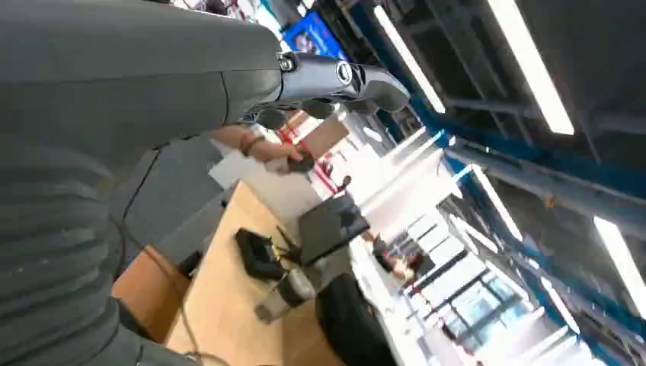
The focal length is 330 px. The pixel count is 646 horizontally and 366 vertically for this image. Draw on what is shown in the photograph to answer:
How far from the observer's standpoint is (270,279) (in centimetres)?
92.9

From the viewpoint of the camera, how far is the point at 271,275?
91.6cm
